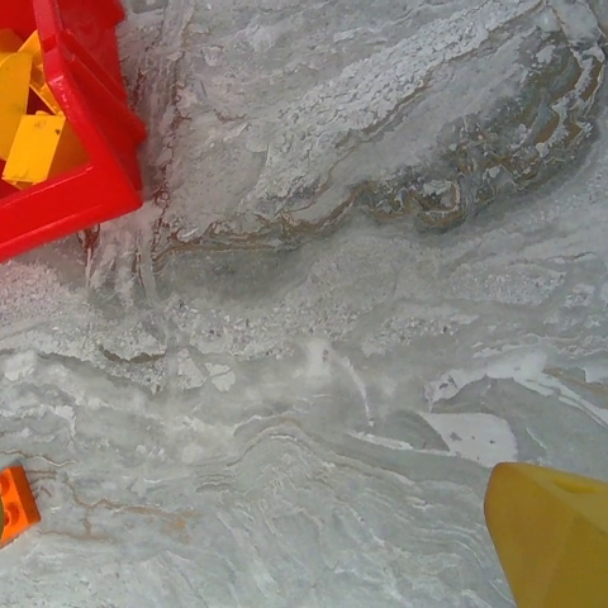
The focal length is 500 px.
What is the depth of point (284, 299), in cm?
23.0
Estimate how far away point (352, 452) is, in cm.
20.6
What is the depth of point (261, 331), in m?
0.231
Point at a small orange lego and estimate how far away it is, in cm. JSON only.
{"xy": [22, 513], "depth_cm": 24.8}
